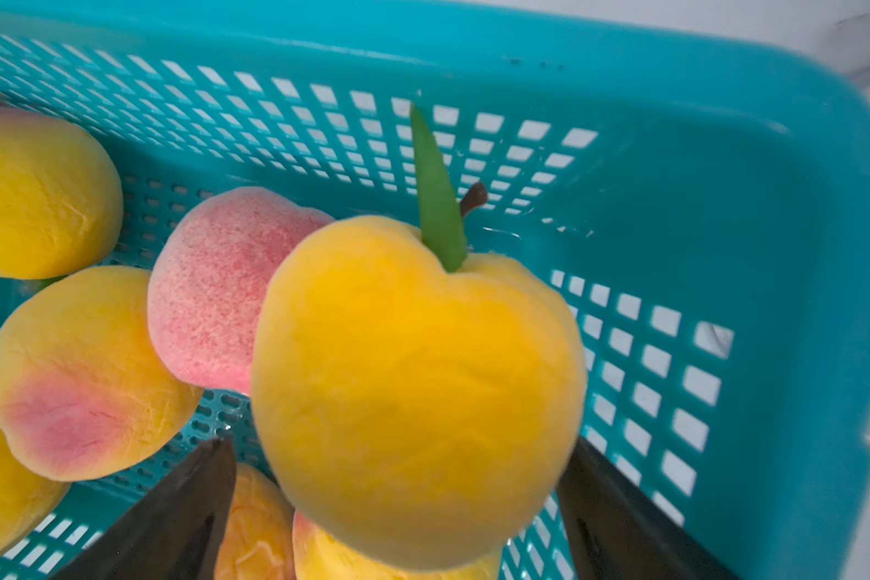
To point the jaws dead-on at the yellow-orange round toy peach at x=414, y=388, how much should they move horizontally and vertically in the gripper frame in inches?
0.1 inches right; 1.4 inches up
